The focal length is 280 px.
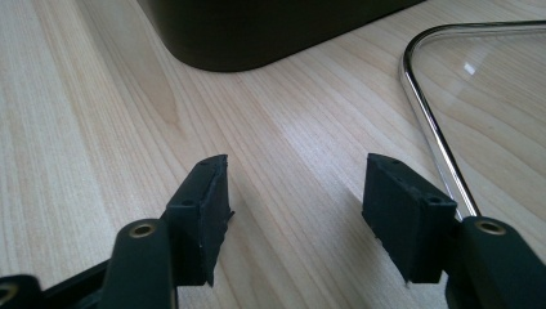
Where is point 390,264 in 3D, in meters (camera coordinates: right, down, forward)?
(0.041, 0.038, 0.097)

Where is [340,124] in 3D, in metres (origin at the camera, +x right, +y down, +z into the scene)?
(0.031, -0.014, 0.129)

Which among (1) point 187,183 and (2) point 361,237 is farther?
(2) point 361,237

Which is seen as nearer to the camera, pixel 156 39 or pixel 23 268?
pixel 23 268

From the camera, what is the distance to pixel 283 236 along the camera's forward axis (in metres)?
0.102

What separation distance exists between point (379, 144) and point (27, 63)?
189 millimetres

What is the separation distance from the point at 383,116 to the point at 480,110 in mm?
47

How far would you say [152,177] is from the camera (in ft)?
0.378

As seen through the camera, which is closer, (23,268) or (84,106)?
(23,268)

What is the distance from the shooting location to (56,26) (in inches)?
6.67

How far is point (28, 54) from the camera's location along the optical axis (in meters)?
0.156

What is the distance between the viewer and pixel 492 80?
0.467 feet

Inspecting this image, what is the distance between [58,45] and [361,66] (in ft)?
0.562

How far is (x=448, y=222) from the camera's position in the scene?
0.064 m

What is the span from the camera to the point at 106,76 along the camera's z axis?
14.6 cm

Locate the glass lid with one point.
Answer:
(425, 110)

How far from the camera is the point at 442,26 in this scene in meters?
0.158

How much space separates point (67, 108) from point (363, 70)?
0.491 ft
